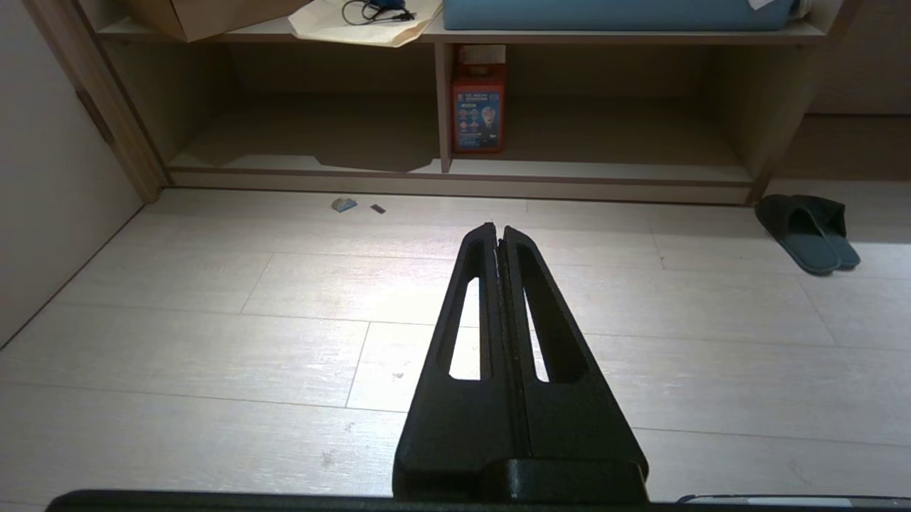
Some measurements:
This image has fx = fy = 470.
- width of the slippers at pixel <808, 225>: 17.2 centimeters
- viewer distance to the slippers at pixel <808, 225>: 110.1 centimeters
